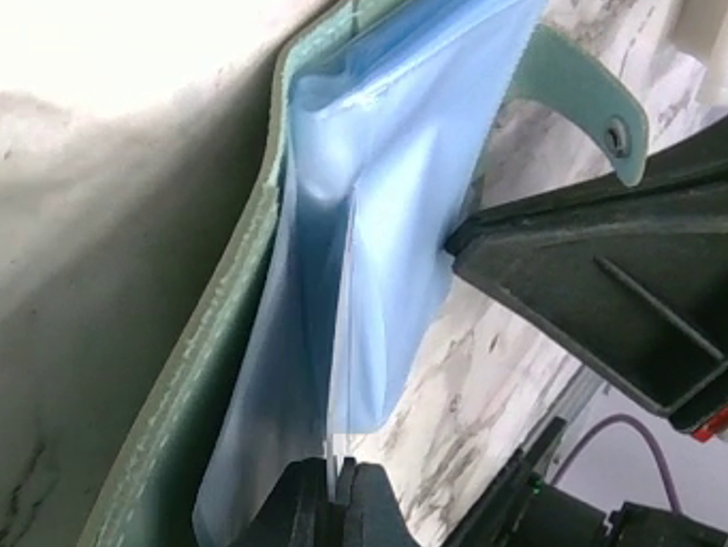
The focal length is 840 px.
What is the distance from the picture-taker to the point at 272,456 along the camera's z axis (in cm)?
14.8

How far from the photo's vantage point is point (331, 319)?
15.0 cm

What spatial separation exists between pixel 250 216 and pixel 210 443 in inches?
1.38

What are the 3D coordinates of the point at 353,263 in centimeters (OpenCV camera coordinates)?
(-0.2, -0.1, 15.7)

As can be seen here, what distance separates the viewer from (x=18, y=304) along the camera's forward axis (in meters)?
0.101

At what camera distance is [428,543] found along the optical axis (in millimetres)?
395

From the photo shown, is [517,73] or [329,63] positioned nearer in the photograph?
[329,63]

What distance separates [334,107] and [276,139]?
1.1 centimetres

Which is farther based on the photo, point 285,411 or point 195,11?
point 285,411

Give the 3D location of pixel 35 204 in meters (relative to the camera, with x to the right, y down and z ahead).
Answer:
(-0.038, -0.008, 0.098)

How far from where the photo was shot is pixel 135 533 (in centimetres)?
11.0

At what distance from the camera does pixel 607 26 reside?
297mm

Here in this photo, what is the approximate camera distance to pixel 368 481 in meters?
0.127

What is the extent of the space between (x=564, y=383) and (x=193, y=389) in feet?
1.706

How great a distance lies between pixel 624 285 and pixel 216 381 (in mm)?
129

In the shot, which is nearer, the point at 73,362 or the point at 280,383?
the point at 73,362

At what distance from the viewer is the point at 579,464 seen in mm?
876

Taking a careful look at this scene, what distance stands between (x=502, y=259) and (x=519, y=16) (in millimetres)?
62

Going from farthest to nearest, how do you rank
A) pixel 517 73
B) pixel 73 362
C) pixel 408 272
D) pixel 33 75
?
pixel 517 73 → pixel 408 272 → pixel 73 362 → pixel 33 75

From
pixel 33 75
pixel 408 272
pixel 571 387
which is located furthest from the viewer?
pixel 571 387

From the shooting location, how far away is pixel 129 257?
0.382 feet

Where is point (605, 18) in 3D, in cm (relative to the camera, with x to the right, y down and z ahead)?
(8.0, -8.4, 28.9)

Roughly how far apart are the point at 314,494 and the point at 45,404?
0.040 meters
